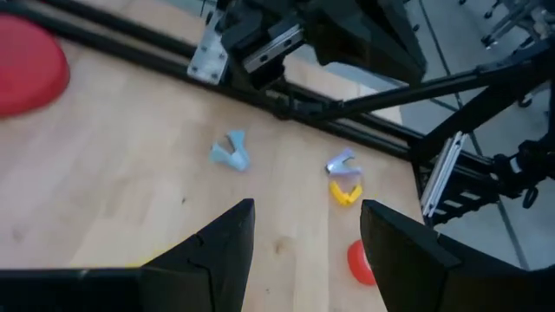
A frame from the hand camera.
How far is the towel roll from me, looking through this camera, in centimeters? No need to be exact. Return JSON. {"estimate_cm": null}
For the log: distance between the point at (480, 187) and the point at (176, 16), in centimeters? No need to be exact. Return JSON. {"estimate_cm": 68}
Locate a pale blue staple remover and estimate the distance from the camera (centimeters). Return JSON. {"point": [231, 152], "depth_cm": 40}
